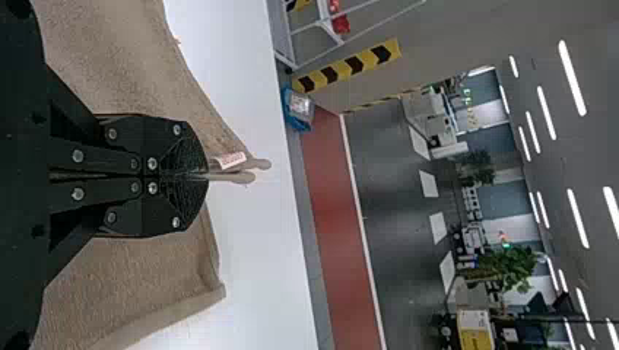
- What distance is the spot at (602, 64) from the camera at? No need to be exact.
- ~398 centimetres
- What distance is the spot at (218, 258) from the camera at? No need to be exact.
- ~33 centimetres
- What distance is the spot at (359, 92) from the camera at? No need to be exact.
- ~250 centimetres
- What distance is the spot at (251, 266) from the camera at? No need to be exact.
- ~39 centimetres
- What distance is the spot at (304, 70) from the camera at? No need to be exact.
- ~225 centimetres
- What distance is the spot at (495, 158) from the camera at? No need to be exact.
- ~1276 centimetres
